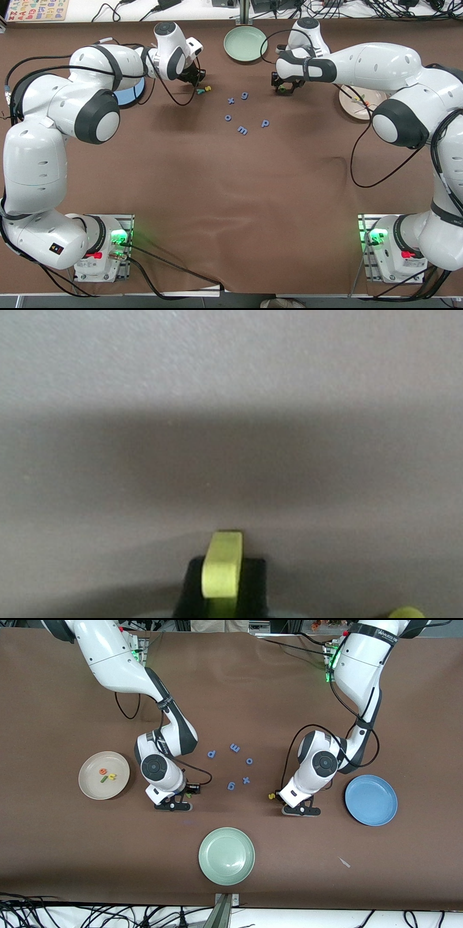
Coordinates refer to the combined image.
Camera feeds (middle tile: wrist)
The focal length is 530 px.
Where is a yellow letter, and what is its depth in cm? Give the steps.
Pixel: (222, 564)
Opposite edges: (200, 577), (239, 582)
Span in the image = √((239 - 200)² + (582 - 577)²) = 39 px
True span ≈ 1.0 cm
Distance from the camera = focal length × true span / span in the image = 530 × 1.0 / 39 = 13.6 cm
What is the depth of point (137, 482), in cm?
15.7
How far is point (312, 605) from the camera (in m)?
0.165
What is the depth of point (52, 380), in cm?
15.4
